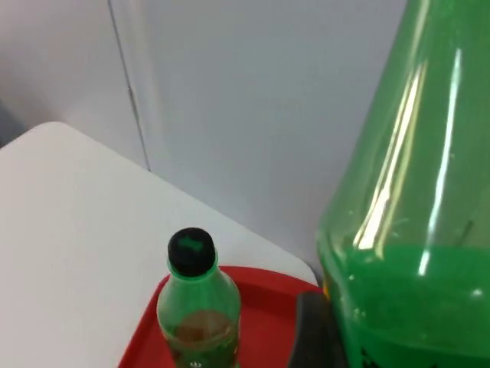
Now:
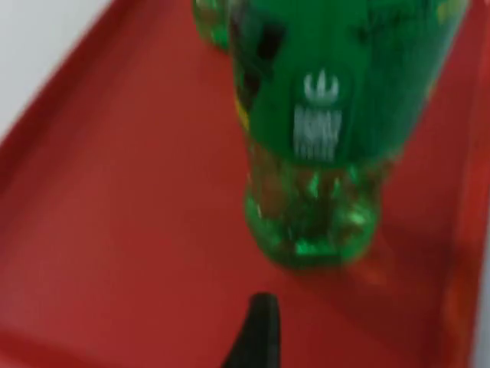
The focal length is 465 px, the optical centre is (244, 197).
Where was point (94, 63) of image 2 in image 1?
out of view
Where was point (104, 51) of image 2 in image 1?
out of view
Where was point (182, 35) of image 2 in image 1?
out of view
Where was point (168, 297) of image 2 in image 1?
out of view
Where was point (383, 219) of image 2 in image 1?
out of view
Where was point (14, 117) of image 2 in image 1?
out of view
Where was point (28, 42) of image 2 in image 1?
out of view
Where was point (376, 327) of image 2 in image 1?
out of view
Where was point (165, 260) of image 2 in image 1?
out of view
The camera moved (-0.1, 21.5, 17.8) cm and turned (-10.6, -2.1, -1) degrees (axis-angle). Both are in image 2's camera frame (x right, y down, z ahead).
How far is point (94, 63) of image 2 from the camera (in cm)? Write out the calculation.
Same point in image 1: out of view, so can't triangulate
Estimated depth ≈ 30.5 cm
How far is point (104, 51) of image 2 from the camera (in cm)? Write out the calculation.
Same point in image 1: out of view, so can't triangulate
Estimated depth ≈ 31.1 cm
